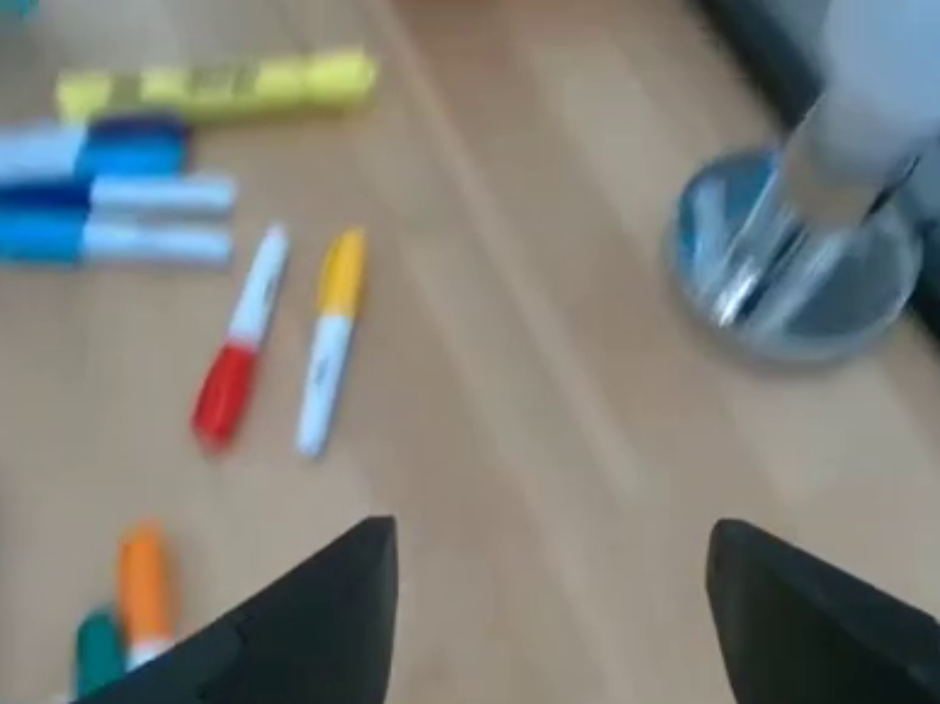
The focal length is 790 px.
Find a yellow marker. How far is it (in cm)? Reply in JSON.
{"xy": [246, 88], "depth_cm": 31.3}
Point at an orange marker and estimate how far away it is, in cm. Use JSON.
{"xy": [142, 554], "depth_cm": 24.3}
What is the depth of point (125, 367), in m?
0.276
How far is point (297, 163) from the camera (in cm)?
32.1
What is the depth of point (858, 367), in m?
0.323
